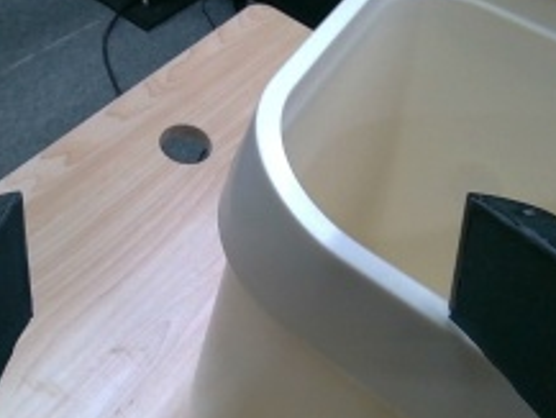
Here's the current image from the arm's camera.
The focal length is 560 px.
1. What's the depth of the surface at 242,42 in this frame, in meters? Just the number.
0.624
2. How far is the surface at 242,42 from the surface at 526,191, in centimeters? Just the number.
42.2
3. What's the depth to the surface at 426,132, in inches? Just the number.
11.1
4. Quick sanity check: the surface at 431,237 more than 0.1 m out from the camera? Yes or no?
yes
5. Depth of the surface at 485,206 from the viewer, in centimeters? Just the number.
9.6
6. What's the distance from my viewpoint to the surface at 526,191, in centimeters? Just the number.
27.5
